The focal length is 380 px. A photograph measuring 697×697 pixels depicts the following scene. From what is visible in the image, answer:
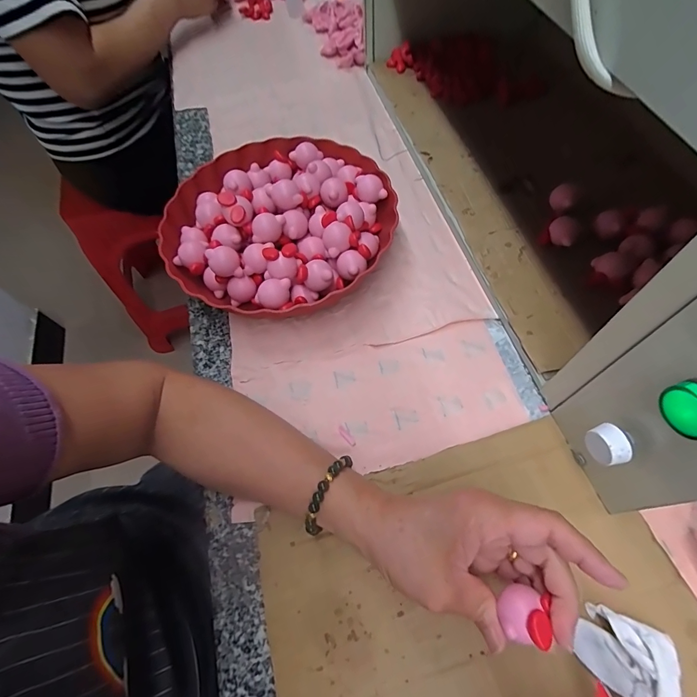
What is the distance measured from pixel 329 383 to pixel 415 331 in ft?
0.325

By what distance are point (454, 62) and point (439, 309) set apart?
41.2 centimetres

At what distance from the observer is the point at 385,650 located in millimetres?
262

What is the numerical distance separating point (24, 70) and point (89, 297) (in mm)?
579

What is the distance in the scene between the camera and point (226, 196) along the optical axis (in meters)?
0.368

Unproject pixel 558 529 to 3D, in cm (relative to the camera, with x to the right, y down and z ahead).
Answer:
(11.6, 10.1, 20.8)

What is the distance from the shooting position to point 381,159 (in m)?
0.514

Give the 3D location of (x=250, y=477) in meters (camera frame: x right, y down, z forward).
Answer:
(-0.070, 0.094, 0.276)

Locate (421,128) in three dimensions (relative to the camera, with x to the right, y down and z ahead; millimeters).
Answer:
(97, -293, 508)

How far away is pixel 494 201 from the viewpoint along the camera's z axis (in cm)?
44.2

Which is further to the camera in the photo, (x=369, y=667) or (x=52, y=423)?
(x=369, y=667)

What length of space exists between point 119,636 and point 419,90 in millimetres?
687

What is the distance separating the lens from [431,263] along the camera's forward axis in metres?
0.421

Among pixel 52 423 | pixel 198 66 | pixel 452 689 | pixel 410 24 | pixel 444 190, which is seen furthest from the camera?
pixel 198 66

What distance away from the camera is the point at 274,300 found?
0.365m

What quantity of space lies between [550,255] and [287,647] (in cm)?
42.2

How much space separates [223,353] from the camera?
0.387 meters

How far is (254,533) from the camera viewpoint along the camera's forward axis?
30.7 centimetres

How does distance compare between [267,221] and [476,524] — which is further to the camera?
[267,221]

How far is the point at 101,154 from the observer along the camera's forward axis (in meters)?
0.732

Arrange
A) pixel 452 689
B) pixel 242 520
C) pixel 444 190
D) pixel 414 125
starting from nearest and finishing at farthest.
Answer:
pixel 452 689
pixel 242 520
pixel 444 190
pixel 414 125

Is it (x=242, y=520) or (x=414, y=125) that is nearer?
(x=242, y=520)

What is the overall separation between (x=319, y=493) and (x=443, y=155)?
0.431 m
